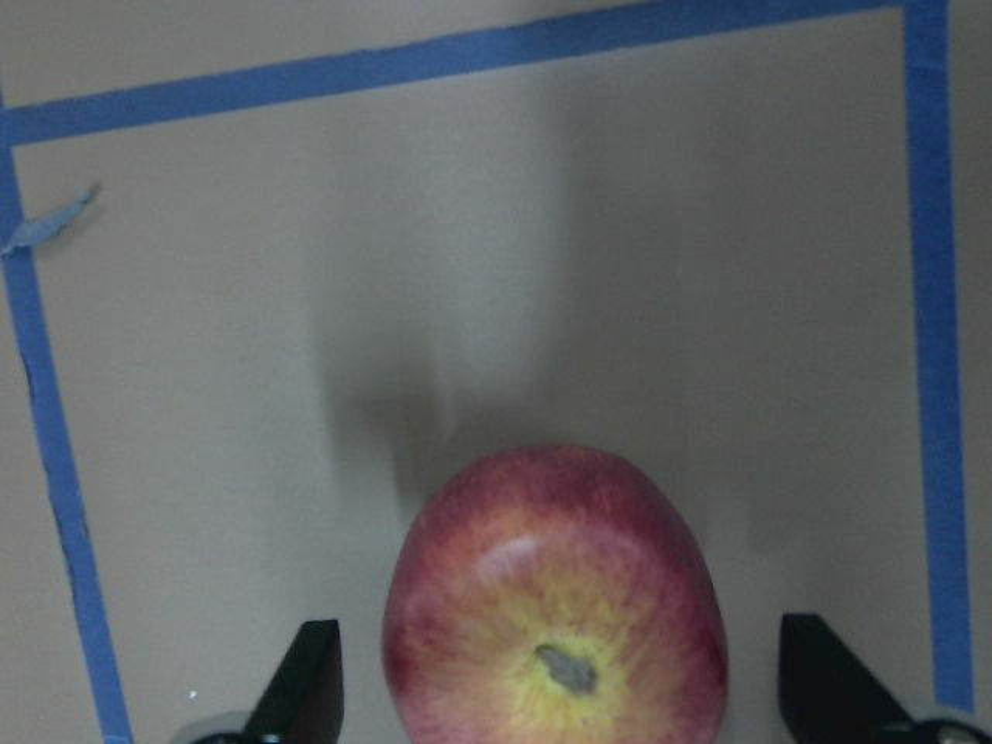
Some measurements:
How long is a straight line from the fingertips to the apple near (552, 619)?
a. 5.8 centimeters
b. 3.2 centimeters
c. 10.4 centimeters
b
